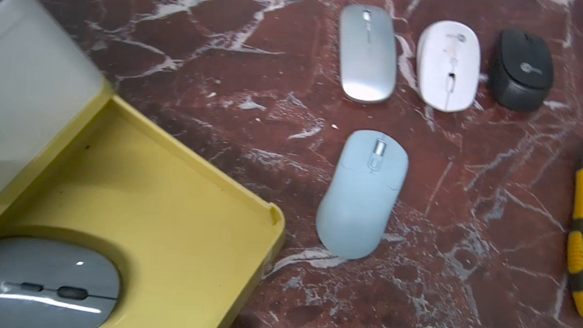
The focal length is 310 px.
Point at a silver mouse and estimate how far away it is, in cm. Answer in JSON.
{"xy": [367, 44], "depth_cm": 30.4}
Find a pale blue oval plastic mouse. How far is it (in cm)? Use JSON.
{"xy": [355, 208], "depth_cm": 24.8}
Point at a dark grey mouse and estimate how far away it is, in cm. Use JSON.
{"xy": [27, 286], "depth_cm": 20.8}
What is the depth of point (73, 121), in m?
0.205
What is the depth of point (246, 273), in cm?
25.4
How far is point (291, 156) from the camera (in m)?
0.291
